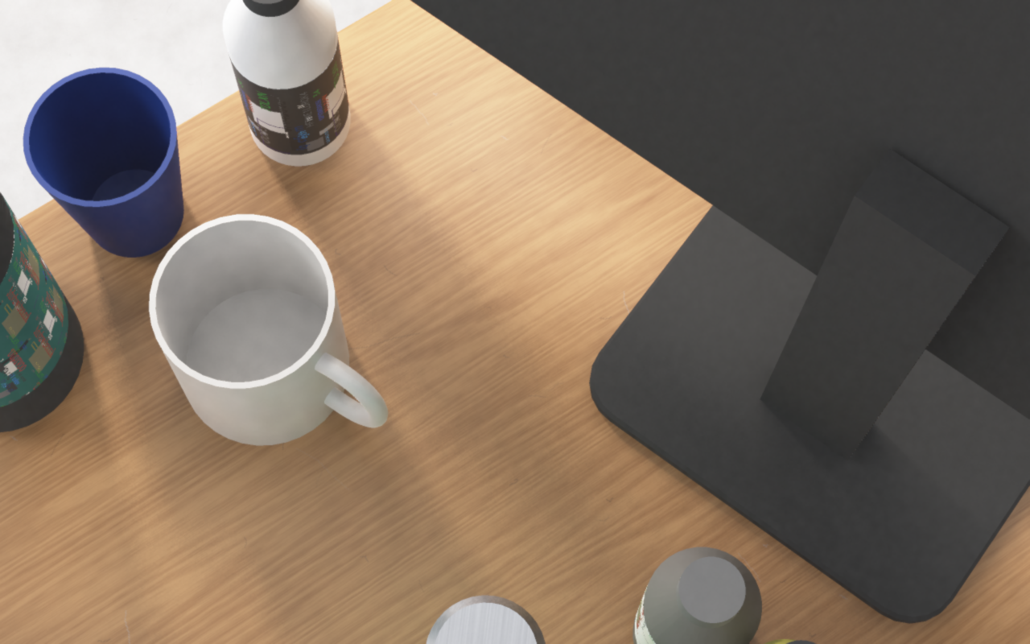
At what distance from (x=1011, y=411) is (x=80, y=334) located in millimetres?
489

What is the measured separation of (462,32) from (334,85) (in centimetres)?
9.2

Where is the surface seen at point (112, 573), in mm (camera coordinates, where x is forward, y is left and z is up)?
(956, 205, -128)

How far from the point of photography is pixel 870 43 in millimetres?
683

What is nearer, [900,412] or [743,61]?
[743,61]

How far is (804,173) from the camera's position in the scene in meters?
0.801

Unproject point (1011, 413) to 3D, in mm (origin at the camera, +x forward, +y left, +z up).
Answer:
(980, -259, -48)

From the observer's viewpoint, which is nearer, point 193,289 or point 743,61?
point 743,61

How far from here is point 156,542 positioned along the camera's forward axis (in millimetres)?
962

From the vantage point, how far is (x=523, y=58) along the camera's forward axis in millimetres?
891

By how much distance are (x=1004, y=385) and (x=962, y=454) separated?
0.444ft

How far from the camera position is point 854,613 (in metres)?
0.954

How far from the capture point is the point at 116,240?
38.53 inches

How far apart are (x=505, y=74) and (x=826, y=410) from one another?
270mm

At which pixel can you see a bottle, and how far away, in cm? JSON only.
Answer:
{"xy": [699, 600], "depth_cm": 83.9}

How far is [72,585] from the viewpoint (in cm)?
95.4

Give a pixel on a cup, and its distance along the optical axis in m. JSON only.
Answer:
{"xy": [109, 158], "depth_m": 1.010}

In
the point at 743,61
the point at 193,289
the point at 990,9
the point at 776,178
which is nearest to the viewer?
the point at 990,9

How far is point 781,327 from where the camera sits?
3.262 feet
